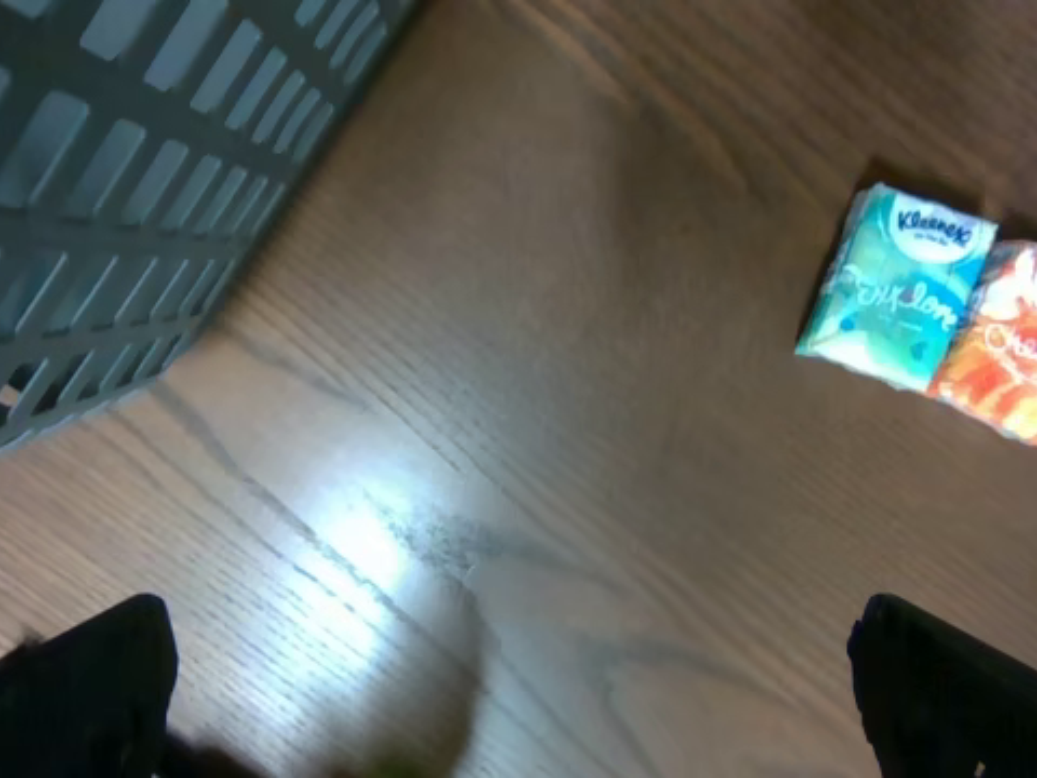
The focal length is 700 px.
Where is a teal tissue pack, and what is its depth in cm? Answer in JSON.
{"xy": [886, 316], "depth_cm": 28.4}
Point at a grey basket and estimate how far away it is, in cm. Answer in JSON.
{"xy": [65, 143], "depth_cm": 15.2}
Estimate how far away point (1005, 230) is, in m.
0.306
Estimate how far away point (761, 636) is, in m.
0.331
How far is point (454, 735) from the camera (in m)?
0.345
